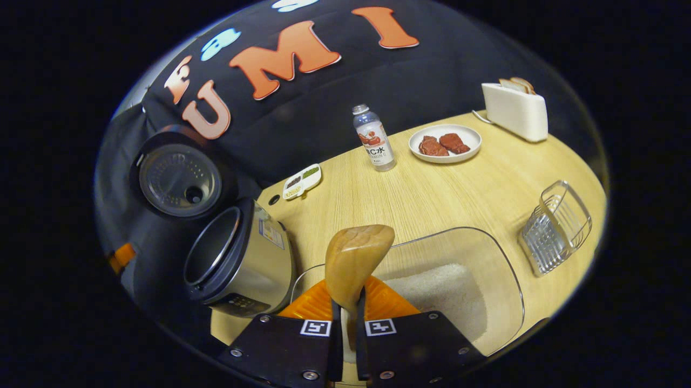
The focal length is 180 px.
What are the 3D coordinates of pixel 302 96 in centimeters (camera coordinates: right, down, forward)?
(-16.3, -41.5, 51.3)

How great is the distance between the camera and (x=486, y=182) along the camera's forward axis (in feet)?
0.84

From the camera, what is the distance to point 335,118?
58.6 cm

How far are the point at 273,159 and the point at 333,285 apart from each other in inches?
29.32

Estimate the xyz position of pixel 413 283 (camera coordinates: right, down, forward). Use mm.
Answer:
(81, 119, 176)

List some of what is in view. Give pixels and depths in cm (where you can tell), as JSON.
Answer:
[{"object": "rice cooker", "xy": [238, 258], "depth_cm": 17.0}, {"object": "wooden spoon", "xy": [359, 255], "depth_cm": 8.5}, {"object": "white toaster", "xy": [513, 108]}, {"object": "clear rice container", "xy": [458, 285]}, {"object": "small divided dish", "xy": [302, 181], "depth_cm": 59.5}, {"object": "wooden table", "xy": [432, 194], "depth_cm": 30.7}]

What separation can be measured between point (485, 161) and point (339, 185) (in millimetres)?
391

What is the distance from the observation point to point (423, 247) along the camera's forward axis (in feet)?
0.77

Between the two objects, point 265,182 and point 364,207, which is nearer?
point 364,207

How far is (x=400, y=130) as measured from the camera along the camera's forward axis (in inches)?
24.34

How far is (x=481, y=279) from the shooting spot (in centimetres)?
14.8

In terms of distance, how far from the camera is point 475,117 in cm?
45.0

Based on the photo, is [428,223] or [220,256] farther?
[428,223]

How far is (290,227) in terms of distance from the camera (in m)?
0.44

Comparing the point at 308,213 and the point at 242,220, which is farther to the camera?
the point at 308,213

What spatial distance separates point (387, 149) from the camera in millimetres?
390

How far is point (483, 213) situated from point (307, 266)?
336 mm

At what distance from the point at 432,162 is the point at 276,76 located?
60.8 centimetres
